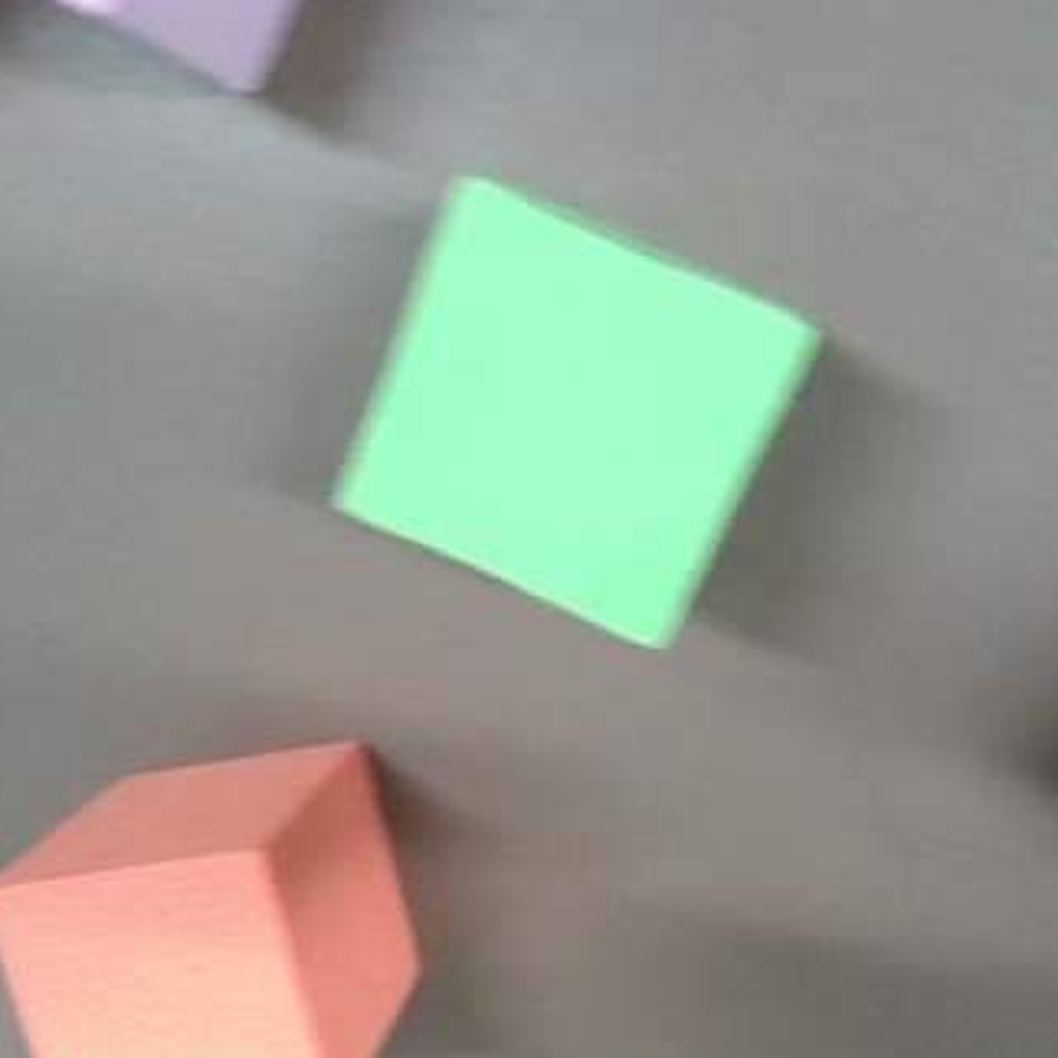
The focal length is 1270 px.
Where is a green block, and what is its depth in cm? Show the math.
Pixel: (578, 411)
Endpoints: (395, 334), (744, 492)
Apparent size = sqrt((744 - 395)^2 + (492 - 334)^2) = 383 px
Actual size ≈ 6.2 cm
Distance = focal length * actual size / apparent size = 1270 * 6.2 / 383 = 20.6 cm
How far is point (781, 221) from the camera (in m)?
0.252
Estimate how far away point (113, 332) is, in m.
0.271
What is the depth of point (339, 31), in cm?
25.1
